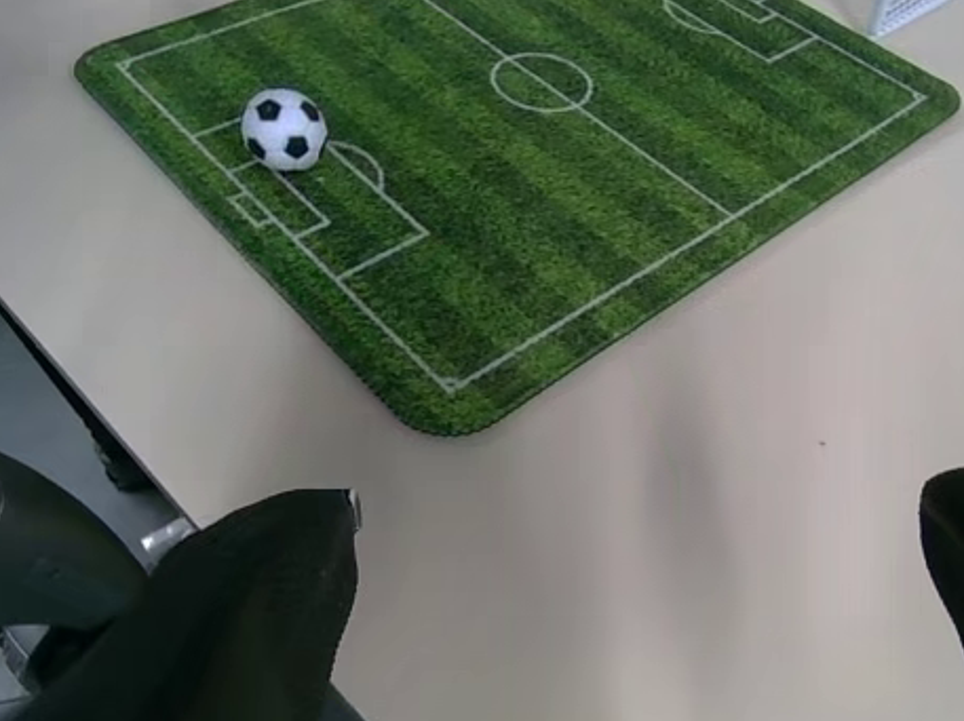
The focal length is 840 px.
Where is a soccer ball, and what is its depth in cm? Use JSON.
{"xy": [281, 121], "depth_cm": 25.0}
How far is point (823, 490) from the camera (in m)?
0.209
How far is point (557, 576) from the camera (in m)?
0.191
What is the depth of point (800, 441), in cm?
21.7
